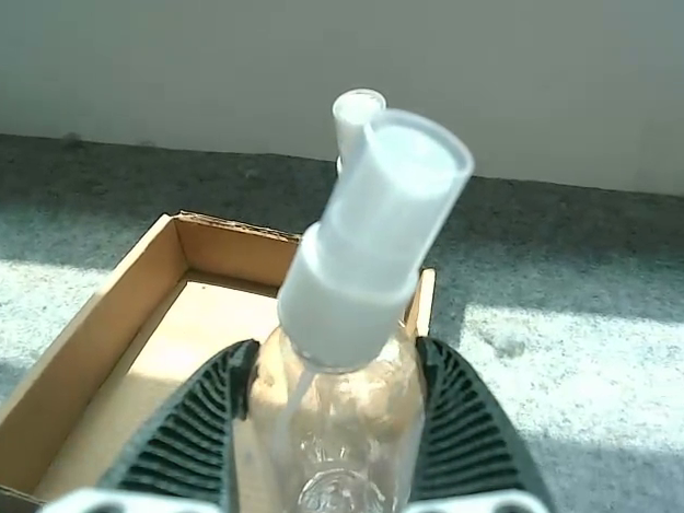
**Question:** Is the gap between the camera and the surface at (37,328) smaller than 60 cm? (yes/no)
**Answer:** yes

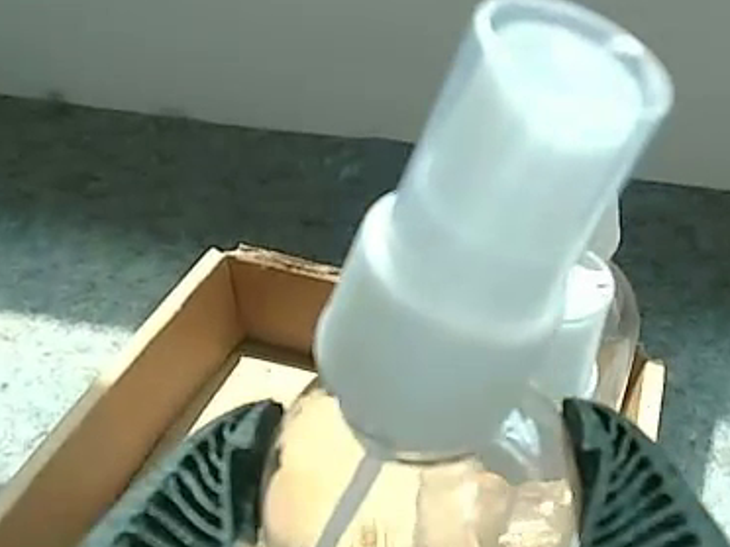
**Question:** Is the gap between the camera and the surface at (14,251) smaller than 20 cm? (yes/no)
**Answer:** no

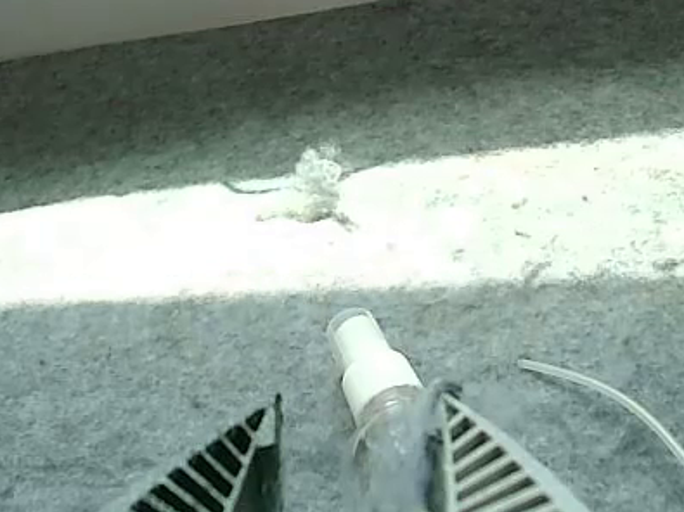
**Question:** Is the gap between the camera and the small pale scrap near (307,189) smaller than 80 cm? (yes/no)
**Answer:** yes

